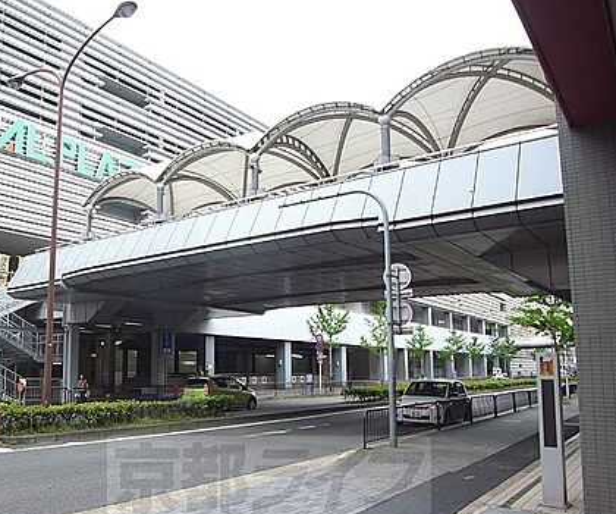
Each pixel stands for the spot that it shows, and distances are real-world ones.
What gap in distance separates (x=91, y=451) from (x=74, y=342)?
1940cm

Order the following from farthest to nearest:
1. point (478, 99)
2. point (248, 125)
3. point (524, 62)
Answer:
point (248, 125), point (478, 99), point (524, 62)

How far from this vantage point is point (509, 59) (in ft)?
57.8

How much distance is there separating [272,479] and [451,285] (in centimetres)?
1853

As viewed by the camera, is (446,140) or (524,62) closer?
(524,62)

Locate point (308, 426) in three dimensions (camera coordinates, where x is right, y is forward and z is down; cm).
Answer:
(2, 1997, 577)

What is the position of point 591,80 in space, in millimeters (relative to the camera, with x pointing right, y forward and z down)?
(2911, 6467, -1809)

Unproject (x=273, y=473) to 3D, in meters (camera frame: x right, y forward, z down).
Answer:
(-0.61, 10.26, 3.82)

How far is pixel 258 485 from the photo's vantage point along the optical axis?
9.18m

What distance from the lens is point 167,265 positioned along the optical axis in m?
21.0

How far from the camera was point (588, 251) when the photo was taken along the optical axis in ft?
24.1

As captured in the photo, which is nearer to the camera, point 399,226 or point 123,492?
point 123,492

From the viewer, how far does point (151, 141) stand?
48.2 meters

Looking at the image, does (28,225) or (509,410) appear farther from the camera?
(28,225)

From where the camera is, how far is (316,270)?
76.3 ft

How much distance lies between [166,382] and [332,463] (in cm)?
2835

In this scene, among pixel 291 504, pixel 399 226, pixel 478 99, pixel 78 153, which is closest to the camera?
pixel 291 504

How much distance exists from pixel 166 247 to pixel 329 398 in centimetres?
2348

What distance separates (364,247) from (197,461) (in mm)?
9239

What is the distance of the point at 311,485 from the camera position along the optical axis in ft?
30.3

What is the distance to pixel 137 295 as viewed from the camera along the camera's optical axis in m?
29.3

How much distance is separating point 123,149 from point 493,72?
3406 cm

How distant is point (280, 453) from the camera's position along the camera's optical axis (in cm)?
1315
